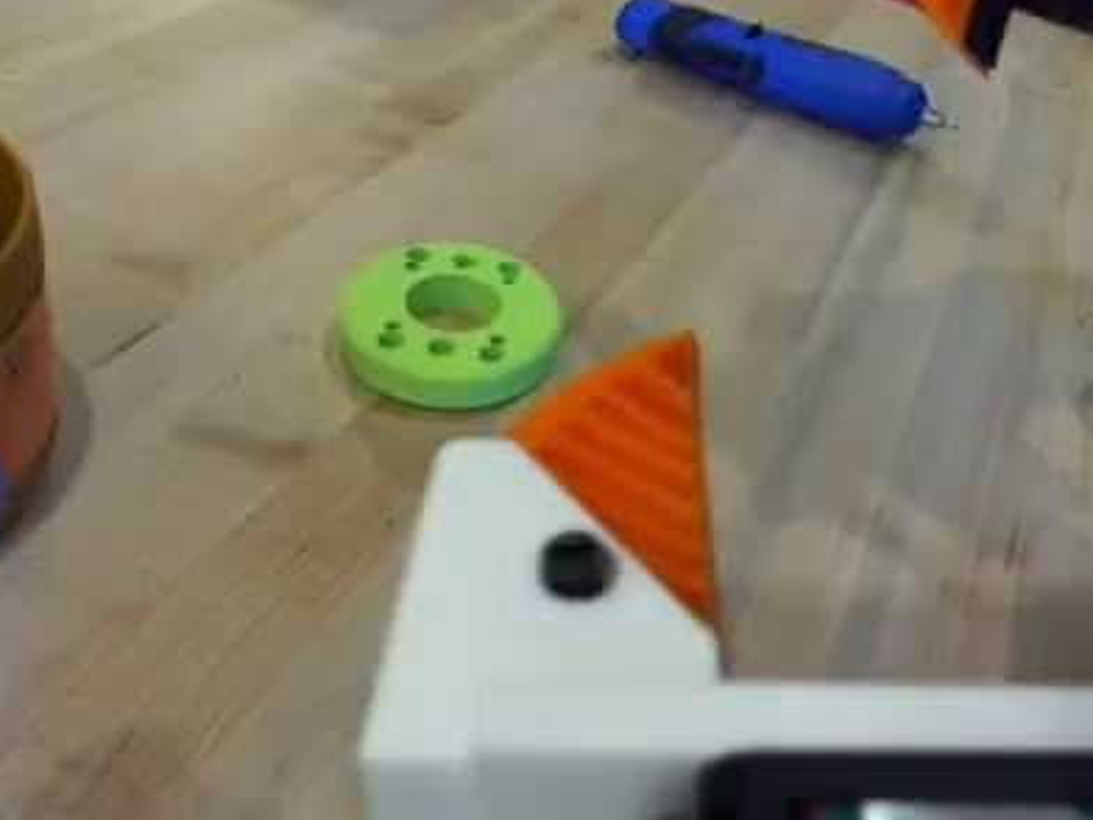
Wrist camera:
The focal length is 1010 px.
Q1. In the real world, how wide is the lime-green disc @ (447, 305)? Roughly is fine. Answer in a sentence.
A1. The width across the lime-green disc @ (447, 305) works out to 85 millimetres.

